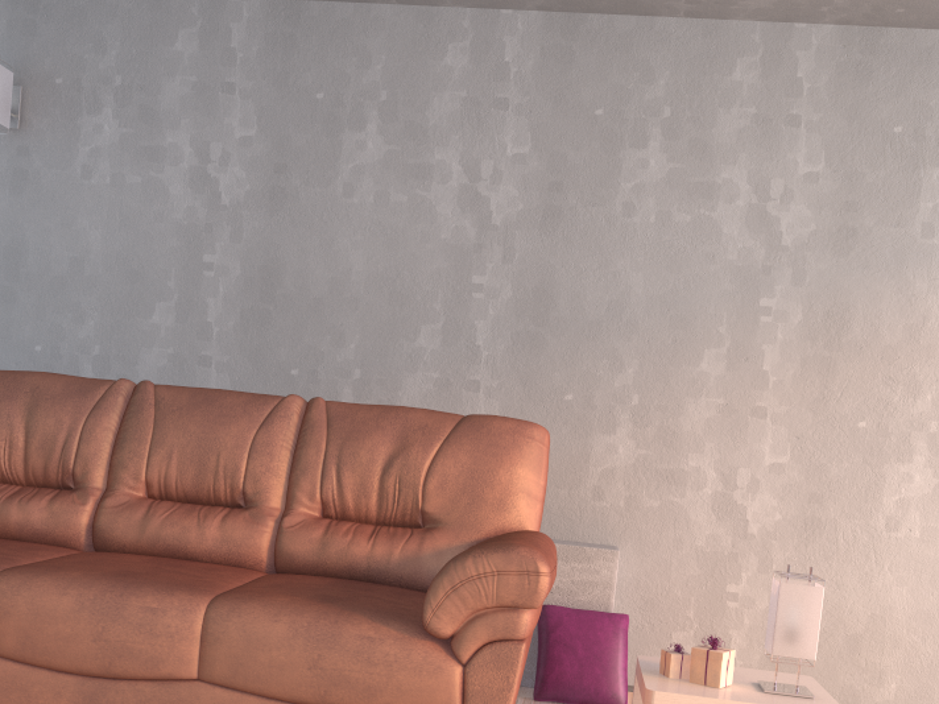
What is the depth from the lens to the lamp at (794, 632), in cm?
341.3
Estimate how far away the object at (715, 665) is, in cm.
341.9
